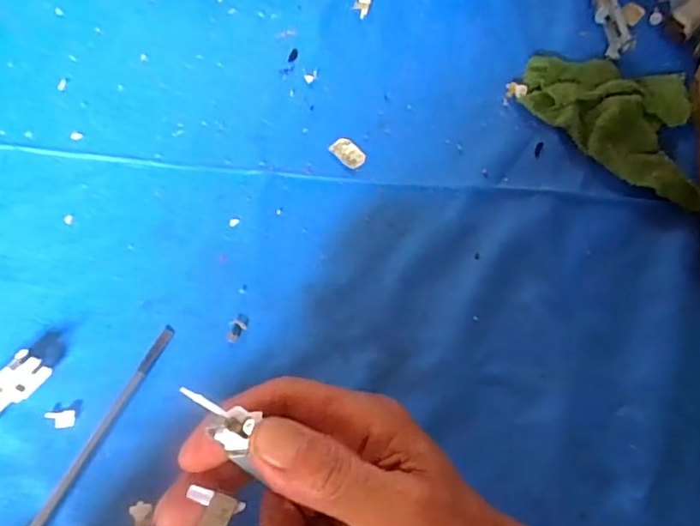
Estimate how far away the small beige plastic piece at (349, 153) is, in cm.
38.4
